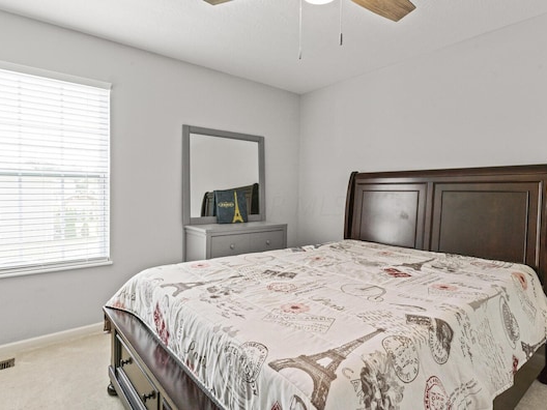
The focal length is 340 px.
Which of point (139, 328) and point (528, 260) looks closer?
point (139, 328)

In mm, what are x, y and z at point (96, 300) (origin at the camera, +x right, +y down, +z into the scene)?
(-1499, 814, 2914)

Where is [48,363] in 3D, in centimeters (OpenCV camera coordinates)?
(-156, 110, 238)

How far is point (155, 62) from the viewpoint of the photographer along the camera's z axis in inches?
123

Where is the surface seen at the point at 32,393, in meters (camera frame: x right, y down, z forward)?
(-1.42, 1.12, 2.03)

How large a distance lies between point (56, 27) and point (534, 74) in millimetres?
3561

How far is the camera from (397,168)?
10.7ft

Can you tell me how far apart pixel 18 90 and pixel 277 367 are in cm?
276

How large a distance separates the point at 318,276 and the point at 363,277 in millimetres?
250

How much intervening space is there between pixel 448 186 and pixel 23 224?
332 centimetres

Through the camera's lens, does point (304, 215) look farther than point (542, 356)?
Yes

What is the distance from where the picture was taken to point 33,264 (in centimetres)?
262

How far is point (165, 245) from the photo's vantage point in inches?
128

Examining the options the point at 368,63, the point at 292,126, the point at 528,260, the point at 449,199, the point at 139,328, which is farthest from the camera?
the point at 292,126

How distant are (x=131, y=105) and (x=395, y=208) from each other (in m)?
2.54

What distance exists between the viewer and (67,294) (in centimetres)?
277

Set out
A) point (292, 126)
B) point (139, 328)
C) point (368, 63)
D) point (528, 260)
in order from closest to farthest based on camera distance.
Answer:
point (139, 328)
point (528, 260)
point (368, 63)
point (292, 126)

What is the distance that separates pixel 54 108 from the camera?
2675mm

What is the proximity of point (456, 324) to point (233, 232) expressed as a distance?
2208mm

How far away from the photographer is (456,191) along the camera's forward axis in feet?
8.86

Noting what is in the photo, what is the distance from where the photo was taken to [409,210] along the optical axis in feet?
9.81

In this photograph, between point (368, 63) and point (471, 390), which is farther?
point (368, 63)

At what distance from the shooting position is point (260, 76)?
144 inches
